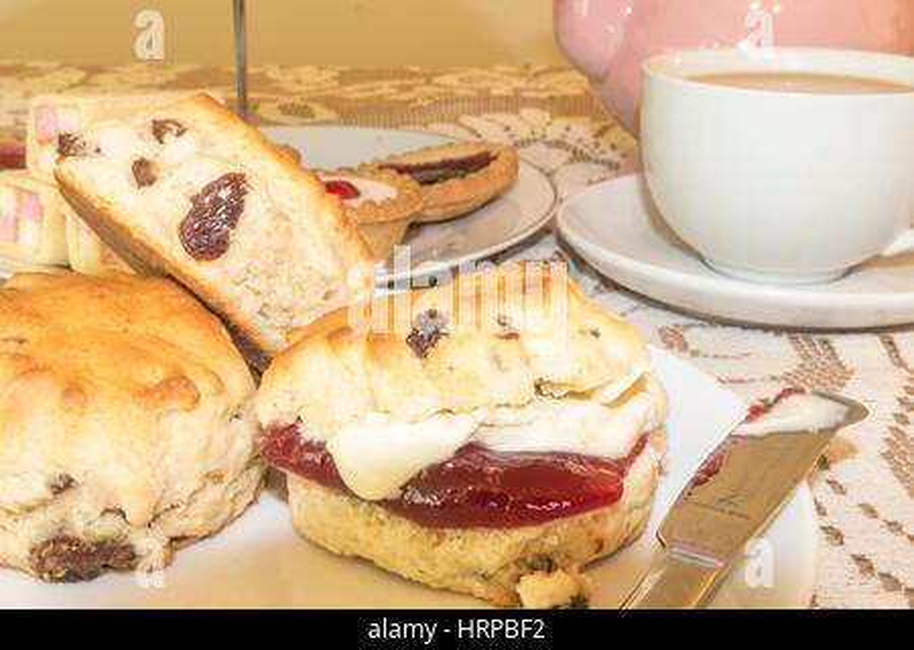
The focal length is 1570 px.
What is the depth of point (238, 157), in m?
0.328
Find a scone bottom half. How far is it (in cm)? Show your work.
Position in the image: (472, 435)
Opposite edges: (260, 419), (663, 447)
Size in the image = √((663 − 260)² + (447 − 419)²) = 404 px
Actual size ≈ 7.5 cm
Depth = focal length × actual size / size in the image = 1570 × 7.5 / 404 = 29.1 cm
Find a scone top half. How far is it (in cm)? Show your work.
Position in the image: (460, 378)
Opposite edges: (256, 403), (646, 358)
Size in the image = √((646 − 256)² + (403 − 358)²) = 393 px
Actual size ≈ 7.3 cm
Depth = focal length × actual size / size in the image = 1570 × 7.3 / 393 = 29.2 cm
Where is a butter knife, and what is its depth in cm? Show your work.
Position in the image: (736, 500)
Opposite edges: (638, 608), (831, 395)
Size in the image = √((831 − 638)² + (608 − 395)²) = 287 px
Actual size ≈ 5.3 cm
Depth = focal length × actual size / size in the image = 1570 × 5.3 / 287 = 29.0 cm
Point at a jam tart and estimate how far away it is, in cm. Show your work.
Position in the image: (455, 175)
Opposite edges: (374, 165), (516, 171)
Size in the image = √((516 − 374)² + (171 − 165)²) = 142 px
Actual size ≈ 4.5 cm
Depth = focal length × actual size / size in the image = 1570 × 4.5 / 142 = 49.8 cm
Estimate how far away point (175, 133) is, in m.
0.329
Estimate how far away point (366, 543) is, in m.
0.294
